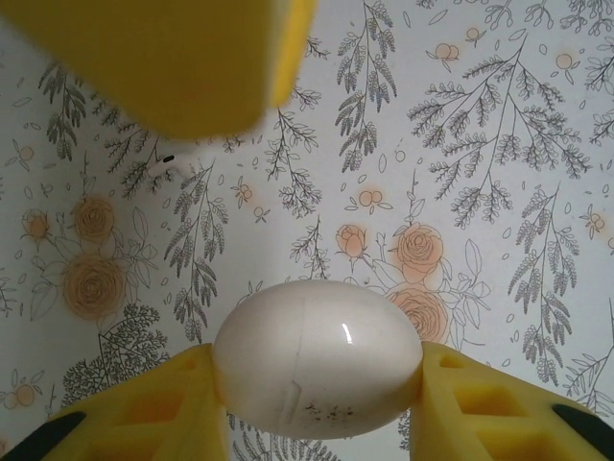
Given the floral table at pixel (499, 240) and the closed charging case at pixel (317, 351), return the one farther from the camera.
The floral table is further away.
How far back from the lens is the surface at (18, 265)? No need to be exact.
Close to 9 inches.
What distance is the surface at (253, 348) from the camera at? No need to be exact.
The surface at (253, 348) sits about 3 inches away.
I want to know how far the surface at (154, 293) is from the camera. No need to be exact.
Estimated at 9 inches.
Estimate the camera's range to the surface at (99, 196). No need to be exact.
It's 9 inches away.
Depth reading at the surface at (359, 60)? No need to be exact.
Roughly 9 inches from the viewpoint.
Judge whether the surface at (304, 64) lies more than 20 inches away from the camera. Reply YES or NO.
NO
